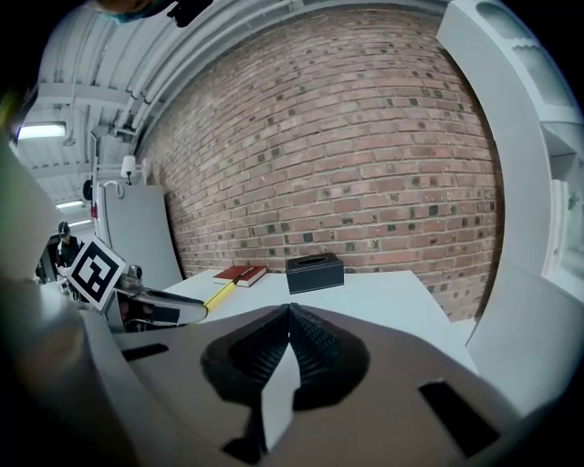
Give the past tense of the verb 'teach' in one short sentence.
The past tense of 'teach' is 'taught'.
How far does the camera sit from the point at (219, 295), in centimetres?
From the lens, the point at (219, 295) is about 19.4 cm away.
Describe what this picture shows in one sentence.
A gripper faces a white table against a brick wall, with a dark box, something red and a yellow item on it.
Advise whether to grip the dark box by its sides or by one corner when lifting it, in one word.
Sides
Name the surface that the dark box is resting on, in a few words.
A white table
